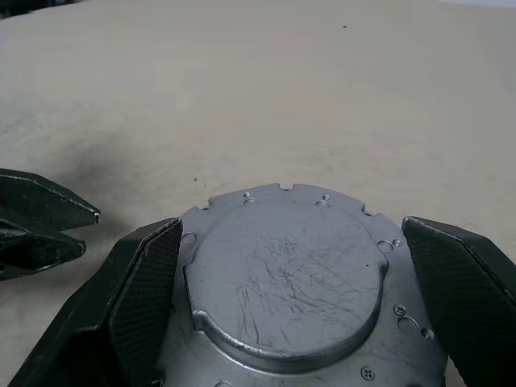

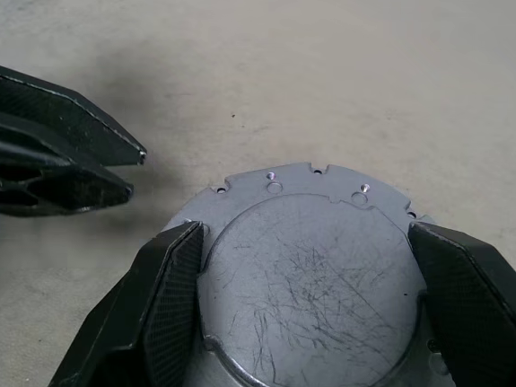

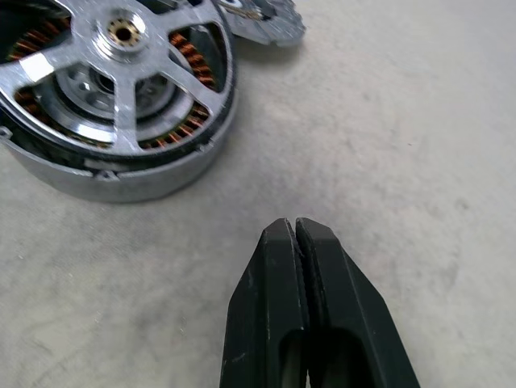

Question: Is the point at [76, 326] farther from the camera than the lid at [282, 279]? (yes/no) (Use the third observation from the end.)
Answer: no

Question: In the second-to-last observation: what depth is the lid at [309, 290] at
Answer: around 3.5 in

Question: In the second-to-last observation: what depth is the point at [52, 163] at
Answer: around 3.6 in

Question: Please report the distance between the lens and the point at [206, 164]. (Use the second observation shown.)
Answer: around 5.9 in

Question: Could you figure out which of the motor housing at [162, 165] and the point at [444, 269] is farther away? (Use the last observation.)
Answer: the point at [444, 269]

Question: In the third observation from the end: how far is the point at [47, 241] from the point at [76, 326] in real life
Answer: around 2.6 in

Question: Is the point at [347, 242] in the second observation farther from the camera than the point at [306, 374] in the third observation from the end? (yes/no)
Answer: yes

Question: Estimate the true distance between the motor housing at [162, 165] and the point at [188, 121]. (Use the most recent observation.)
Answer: around 0.8 in

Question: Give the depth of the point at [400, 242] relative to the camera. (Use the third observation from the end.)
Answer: around 3.9 in

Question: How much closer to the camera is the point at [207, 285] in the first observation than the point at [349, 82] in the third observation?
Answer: 3.9 in

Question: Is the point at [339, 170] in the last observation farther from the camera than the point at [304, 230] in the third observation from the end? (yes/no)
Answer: yes

